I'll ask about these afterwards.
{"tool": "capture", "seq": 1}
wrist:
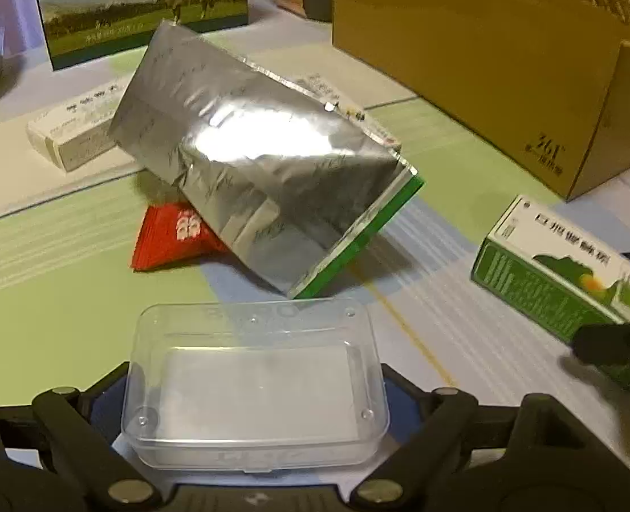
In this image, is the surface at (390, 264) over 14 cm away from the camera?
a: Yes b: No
a

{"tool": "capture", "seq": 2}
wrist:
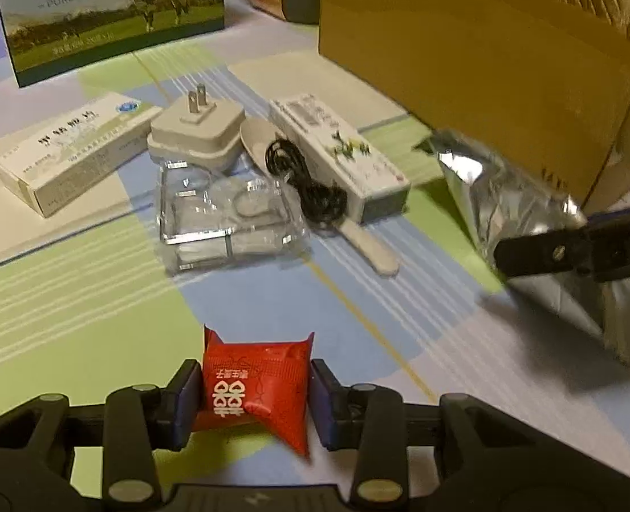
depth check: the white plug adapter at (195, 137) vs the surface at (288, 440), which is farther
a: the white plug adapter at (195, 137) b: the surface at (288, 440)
a

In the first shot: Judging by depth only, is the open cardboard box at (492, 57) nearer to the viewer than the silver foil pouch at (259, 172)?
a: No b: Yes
a

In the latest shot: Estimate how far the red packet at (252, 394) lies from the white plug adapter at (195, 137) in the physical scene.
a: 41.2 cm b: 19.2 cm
b

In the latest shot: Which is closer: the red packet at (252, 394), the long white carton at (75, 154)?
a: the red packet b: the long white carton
a

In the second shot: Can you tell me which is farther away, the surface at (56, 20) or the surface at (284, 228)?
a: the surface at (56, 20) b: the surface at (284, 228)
a

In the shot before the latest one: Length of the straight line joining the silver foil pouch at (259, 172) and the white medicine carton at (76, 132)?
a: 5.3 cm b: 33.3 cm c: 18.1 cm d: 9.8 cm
c

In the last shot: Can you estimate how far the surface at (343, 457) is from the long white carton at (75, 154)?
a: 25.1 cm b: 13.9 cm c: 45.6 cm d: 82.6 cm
a

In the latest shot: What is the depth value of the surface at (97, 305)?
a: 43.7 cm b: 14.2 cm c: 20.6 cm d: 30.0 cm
c

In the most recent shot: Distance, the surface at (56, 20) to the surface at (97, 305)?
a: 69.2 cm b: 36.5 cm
b

